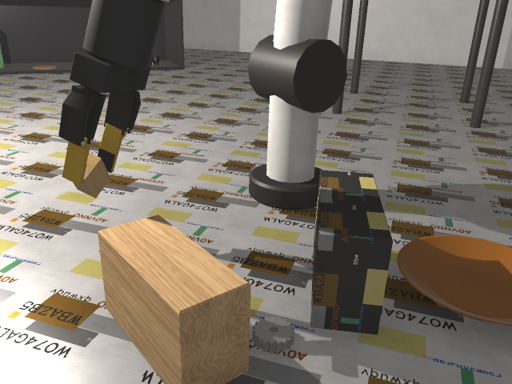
Which one's further back, the block located at [176, 302] or the gear located at [273, 334]?
Answer: gear
Find the distance between the box located at [349, 254] and the gear located at [273, 334]. I need it in cm.
Answer: 10.1
State how much farther from the camera the spot at [230, 82] is than the spot at [122, 300]. I need it in cm.
Answer: 143.6
Does the box located at [349, 254] lie farther from the camera than the spot at [236, 270]? Write 1 for yes and 0 for no.
Answer: 0
how far away is the spot at [366, 208] from the camera in this shot
I need it in cm.
Answer: 45.7
what is distance of the spot at [199, 265] to the camera
I need it in cm.
Answer: 37.2
ok so the spot at [18, 122] and the spot at [5, 8], which one is further away from the camera in this shot
Answer: spot at [5, 8]
